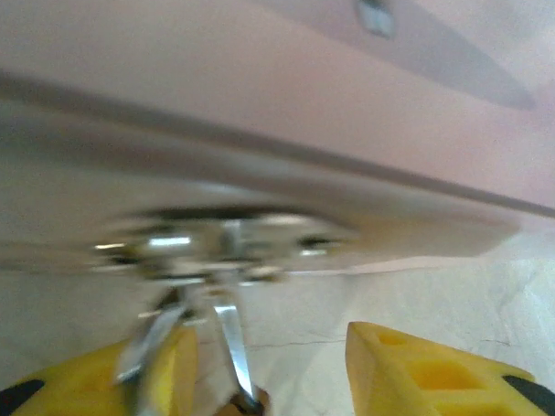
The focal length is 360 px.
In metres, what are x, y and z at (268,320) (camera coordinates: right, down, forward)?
(-0.003, 0.037, 0.117)

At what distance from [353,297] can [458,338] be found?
2.72 inches

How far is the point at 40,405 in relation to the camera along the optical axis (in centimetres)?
5.6

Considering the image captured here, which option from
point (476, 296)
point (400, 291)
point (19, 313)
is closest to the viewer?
point (19, 313)

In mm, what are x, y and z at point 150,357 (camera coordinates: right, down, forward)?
(-25, 30, 71)

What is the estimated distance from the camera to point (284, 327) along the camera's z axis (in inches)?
4.73

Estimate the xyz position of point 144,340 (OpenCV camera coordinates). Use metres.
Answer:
(-0.029, 0.029, 0.078)

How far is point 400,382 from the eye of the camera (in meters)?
0.063

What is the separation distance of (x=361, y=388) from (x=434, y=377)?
1.7 cm

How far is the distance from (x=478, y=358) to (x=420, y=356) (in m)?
0.012

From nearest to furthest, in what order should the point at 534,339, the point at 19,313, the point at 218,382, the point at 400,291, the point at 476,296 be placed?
the point at 19,313 → the point at 218,382 → the point at 400,291 → the point at 476,296 → the point at 534,339

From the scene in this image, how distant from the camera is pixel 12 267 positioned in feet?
0.261

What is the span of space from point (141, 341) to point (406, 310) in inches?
4.59

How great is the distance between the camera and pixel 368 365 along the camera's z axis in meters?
0.075

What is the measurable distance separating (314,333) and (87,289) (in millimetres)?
75

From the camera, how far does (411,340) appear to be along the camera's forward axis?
7.9 cm

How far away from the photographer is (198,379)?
100 mm

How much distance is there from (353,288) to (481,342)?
0.089 metres

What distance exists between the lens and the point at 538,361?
206mm

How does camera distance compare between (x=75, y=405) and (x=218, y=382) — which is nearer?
(x=75, y=405)

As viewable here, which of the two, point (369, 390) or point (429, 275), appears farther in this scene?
point (429, 275)

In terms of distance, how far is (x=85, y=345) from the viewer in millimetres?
87

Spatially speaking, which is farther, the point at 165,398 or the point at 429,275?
the point at 429,275
